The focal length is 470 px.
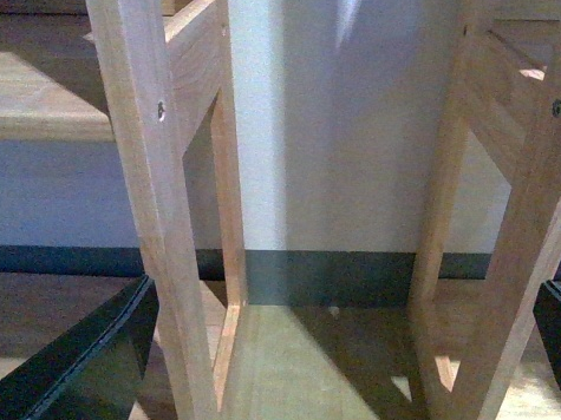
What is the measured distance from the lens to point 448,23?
495 mm

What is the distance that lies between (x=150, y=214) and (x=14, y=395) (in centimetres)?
22.7

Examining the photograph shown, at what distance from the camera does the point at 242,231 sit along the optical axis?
2.161 feet

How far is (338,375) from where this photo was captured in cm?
65.1

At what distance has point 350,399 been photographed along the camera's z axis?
2.044 feet

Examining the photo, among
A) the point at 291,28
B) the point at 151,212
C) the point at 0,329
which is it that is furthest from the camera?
the point at 0,329

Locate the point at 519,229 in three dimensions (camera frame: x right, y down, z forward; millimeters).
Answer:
(177, 15, 342)

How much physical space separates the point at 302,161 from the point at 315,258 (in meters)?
0.166

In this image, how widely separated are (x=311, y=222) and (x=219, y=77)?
268mm

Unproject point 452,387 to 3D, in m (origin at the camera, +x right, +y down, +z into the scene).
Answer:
(0.183, 0.189, 0.494)

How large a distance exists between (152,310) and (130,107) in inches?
6.99

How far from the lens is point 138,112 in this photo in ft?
0.836

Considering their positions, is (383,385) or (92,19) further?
(383,385)

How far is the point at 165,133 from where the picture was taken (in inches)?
11.66

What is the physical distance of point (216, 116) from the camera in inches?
19.84

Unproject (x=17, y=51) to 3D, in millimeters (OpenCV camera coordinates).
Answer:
(-214, -130, 388)

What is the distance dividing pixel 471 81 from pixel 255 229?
35.0 cm

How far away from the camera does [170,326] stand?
0.355 meters

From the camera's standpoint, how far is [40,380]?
2.75 inches

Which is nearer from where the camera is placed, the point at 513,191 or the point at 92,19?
the point at 92,19

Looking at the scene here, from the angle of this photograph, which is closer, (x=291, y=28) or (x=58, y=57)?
(x=58, y=57)

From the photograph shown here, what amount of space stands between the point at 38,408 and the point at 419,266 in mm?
642

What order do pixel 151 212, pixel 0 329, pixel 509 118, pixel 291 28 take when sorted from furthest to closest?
pixel 0 329 > pixel 291 28 > pixel 509 118 > pixel 151 212
